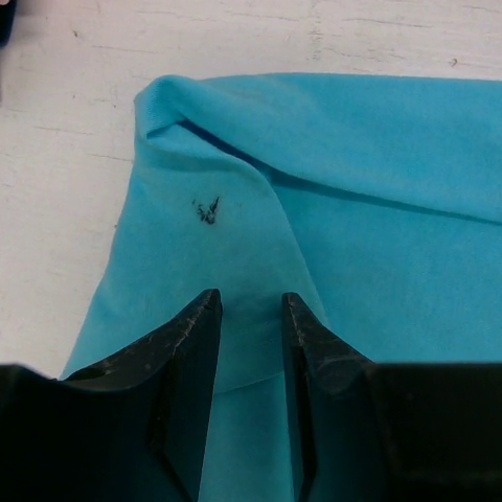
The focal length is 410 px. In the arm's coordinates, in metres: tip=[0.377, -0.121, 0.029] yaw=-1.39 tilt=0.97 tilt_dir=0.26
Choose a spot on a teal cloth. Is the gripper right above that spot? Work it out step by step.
Teal cloth: pixel (431, 211)
Spot straight below the gripper: (251, 300)
Error right in the image ≈ 0.067 m
Error up in the image ≈ 0.032 m
Image right, in the arm's axes = (cos(yaw), sin(yaw)) = (cos(-1.39), sin(-1.39)) = (0.180, -0.984)
Image up, in the arm's axes = (-sin(yaw), cos(yaw)) = (0.984, 0.180)
Move = error right × image right + error up × image up = 0.067 × (0.180, -0.984) + 0.032 × (0.984, 0.180) = (0.044, -0.060) m
Goal = tip + move = (0.377, -0.121) + (0.044, -0.060) = (0.421, -0.181) m
Distance to move = √(0.044² + (-0.060)²) = 0.074 m
Lined up (within 0.02 m)? 0.074 ≥ 0.02, so no
